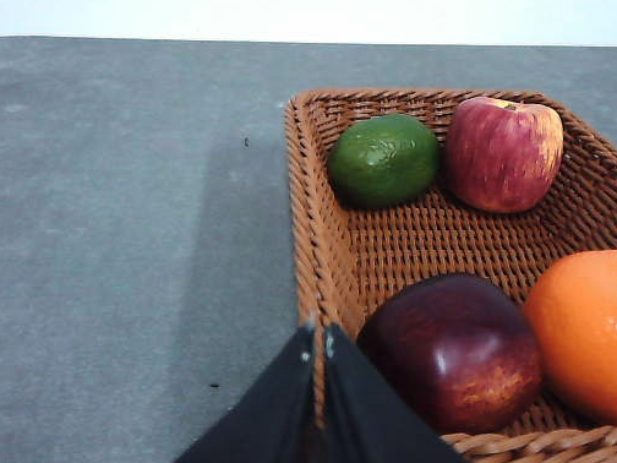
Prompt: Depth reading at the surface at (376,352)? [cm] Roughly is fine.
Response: 21cm

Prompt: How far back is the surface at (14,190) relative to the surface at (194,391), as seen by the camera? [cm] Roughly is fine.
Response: 13cm

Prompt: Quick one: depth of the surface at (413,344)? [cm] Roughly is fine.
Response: 20cm

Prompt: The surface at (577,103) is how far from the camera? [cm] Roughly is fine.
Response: 56cm

